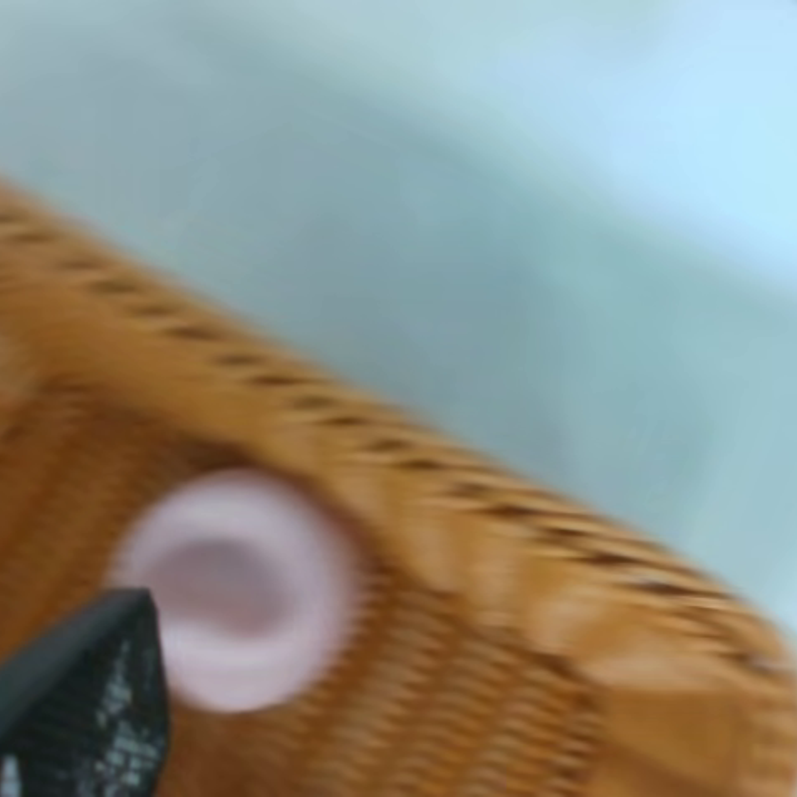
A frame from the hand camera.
the basket seen at (523, 640) depth from viewpoint (inches)	12
the peach seen at (238, 585) left/right from fingers (inches; use signs: + is left)	3
remaining gripper advance to the peach seen at (238, 585) (inches)	6
